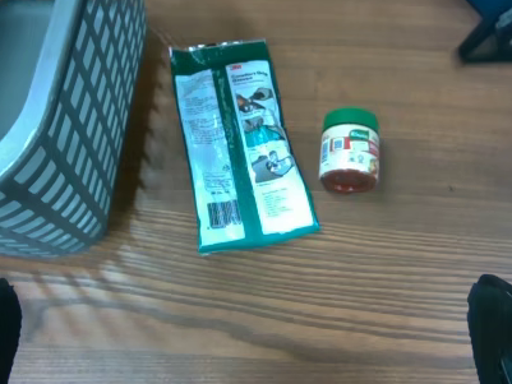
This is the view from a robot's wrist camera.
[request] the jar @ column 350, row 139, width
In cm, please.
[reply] 6 cm
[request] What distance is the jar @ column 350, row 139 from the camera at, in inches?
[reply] 18 in
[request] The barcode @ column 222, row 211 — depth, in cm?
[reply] 47 cm
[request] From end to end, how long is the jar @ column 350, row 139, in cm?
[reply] 10 cm
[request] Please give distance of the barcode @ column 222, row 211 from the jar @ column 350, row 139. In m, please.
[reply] 0.16 m
